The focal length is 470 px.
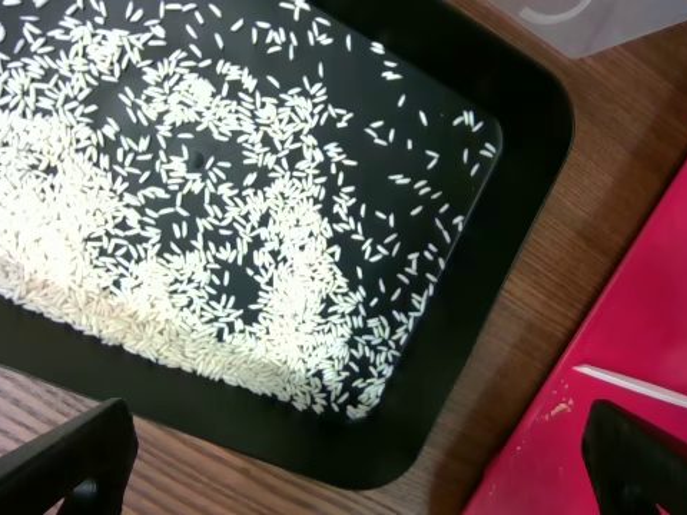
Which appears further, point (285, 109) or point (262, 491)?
point (262, 491)

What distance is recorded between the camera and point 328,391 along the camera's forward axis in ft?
0.72

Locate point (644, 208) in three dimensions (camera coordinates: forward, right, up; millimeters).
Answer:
(239, 160, 26)

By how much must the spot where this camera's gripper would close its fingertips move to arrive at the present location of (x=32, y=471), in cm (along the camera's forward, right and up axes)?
(-2.7, -4.8, 0.3)

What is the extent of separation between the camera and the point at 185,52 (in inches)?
7.61

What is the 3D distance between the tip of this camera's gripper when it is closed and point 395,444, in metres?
0.12

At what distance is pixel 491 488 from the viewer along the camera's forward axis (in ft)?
0.79

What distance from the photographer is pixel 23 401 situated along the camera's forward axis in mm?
203

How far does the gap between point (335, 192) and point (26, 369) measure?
0.14m

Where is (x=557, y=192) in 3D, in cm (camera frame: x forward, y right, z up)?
(23.0, 10.8, 3.3)

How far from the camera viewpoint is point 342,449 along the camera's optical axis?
0.21 meters

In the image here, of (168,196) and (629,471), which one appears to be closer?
(629,471)

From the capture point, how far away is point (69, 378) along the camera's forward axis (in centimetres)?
17.4

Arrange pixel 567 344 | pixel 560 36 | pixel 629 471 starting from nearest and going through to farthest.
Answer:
pixel 629 471
pixel 560 36
pixel 567 344

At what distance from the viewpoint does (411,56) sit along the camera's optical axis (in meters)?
0.20

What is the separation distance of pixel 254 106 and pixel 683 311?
24.9 centimetres

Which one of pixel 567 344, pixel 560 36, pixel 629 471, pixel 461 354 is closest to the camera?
pixel 629 471

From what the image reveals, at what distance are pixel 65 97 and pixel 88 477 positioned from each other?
162 millimetres

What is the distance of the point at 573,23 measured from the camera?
204 millimetres

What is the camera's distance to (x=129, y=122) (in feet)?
0.63

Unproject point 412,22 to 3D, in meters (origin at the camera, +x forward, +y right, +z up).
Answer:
(0.184, 0.028, 0.094)

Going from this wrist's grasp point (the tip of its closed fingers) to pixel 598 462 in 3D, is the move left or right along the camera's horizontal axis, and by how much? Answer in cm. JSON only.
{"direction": "right", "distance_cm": 4.7}

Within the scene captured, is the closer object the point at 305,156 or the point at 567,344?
the point at 305,156

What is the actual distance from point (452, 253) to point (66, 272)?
0.17 m

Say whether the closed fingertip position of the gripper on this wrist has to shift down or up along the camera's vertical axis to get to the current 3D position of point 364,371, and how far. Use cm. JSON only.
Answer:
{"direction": "down", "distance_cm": 2.0}

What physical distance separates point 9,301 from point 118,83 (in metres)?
0.10

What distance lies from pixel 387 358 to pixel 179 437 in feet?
0.34
